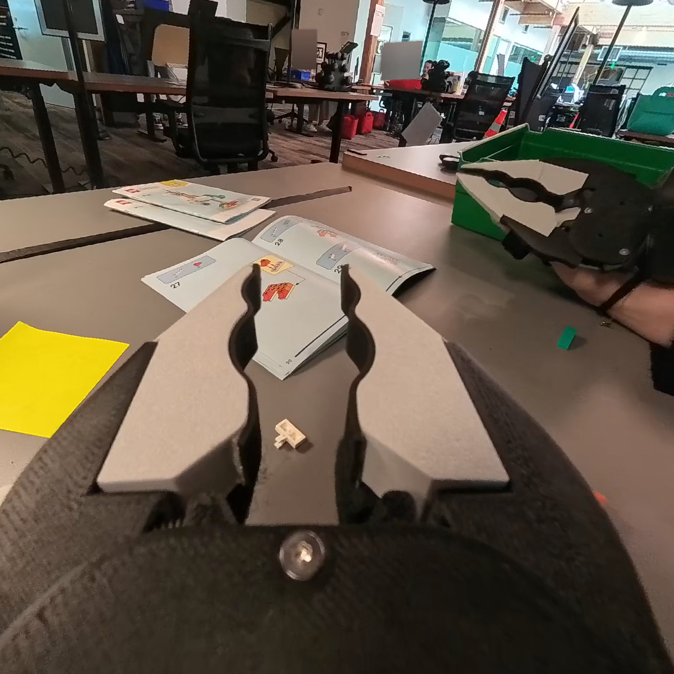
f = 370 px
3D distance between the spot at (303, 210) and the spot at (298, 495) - 41 cm
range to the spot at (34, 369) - 21 cm
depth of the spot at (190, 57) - 156 cm
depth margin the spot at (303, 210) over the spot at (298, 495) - 32 cm
